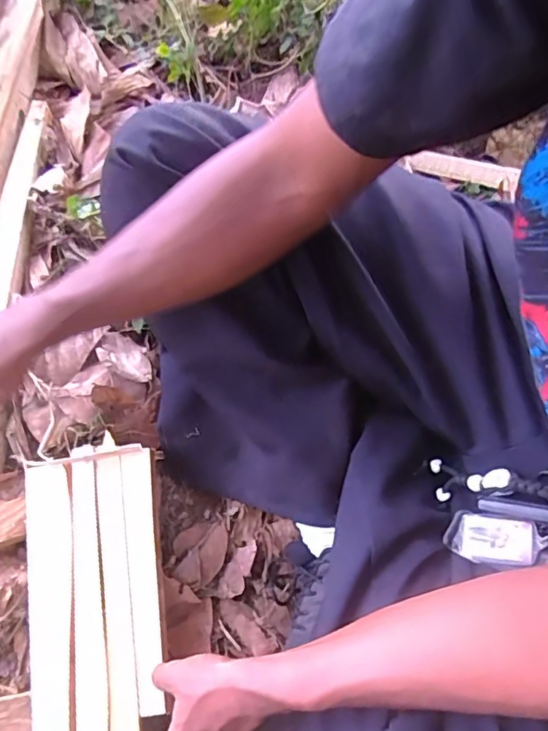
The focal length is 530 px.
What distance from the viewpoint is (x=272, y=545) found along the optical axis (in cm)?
55.0

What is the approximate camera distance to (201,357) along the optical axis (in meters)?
0.45

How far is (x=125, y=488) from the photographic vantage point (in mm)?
516

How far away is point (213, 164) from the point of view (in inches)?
14.25

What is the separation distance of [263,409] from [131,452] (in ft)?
0.51

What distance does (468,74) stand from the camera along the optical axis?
0.848 ft

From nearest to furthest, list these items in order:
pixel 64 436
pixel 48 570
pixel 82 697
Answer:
pixel 82 697 < pixel 48 570 < pixel 64 436

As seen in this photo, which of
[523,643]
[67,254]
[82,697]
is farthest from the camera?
[67,254]

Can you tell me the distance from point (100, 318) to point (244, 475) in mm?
231

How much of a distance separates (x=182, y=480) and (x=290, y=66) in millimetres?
533

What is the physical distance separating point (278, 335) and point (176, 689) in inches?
11.83

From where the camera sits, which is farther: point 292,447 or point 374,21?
point 292,447

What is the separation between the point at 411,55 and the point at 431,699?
1.166 feet

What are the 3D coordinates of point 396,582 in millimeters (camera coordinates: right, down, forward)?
(95, 178, 424)

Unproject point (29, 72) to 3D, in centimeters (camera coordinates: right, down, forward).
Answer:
(-32.3, -37.4, 68.7)

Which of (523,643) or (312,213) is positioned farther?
(312,213)

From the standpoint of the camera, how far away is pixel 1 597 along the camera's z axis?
0.49m

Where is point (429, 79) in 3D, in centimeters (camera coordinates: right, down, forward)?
(6.8, -12.9, 26.6)

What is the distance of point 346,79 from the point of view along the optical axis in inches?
11.36

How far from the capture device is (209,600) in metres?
0.53

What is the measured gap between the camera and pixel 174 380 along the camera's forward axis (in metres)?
0.51

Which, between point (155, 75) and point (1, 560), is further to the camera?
point (155, 75)

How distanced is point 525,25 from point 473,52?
0.064 ft
